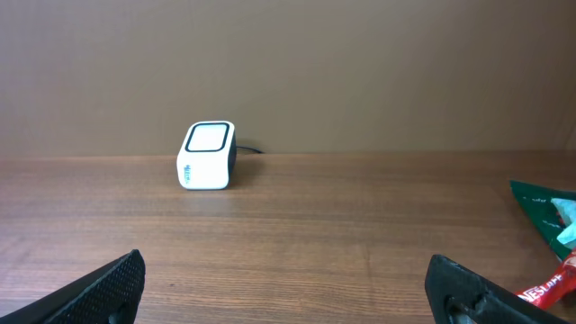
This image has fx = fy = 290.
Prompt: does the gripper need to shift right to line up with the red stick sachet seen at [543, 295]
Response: yep

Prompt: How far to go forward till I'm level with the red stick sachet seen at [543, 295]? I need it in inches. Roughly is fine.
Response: 5

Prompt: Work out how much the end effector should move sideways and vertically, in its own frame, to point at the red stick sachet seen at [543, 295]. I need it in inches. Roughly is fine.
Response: right 10, down 6

